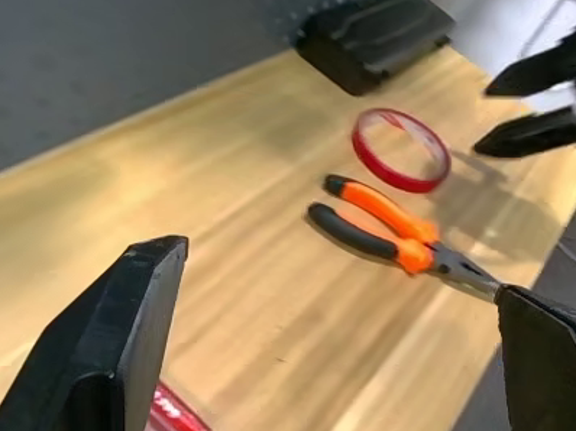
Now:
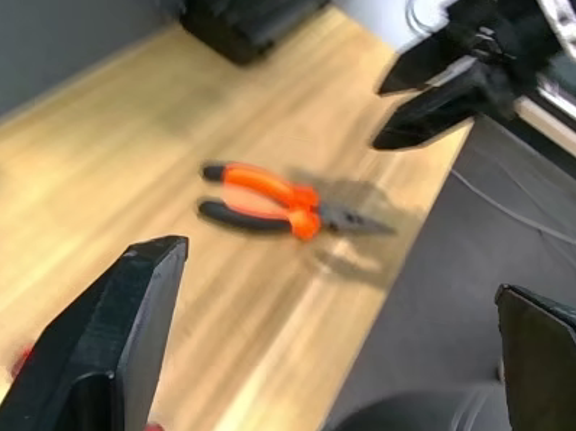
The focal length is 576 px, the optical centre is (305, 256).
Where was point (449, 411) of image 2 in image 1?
out of view
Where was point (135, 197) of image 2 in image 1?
[237, 211]
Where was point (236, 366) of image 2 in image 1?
[330, 401]
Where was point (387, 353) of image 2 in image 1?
[470, 421]
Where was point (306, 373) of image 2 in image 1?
[406, 420]
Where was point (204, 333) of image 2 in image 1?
[298, 360]
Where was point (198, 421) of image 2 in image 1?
out of view
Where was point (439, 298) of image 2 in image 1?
hidden
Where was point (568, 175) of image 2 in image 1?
out of view
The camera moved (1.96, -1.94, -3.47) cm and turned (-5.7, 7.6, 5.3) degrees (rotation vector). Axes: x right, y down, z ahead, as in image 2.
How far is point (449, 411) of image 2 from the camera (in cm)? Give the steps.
In image 1: out of view, so can't triangulate
Depth ≈ 51.6 cm
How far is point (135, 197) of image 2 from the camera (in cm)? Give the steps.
In image 1: (237, 211)
Lens distortion: small
Without the rotation = (237, 211) rotated by (5.7, -7.6, -5.3) degrees = (150, 161)
Shift in y = 161 - 197 = -36 px
Pixels from centre = 161 - 256 = -95 px
Depth = (focal length * move down - pixels from centre * move ahead) / shift = (576 * (-1.94) - (-95) * (-3.47)) / (-36) = (-1117.44 - 329.65) / (-36) = -1447.09 / (-36) = 40.2 cm
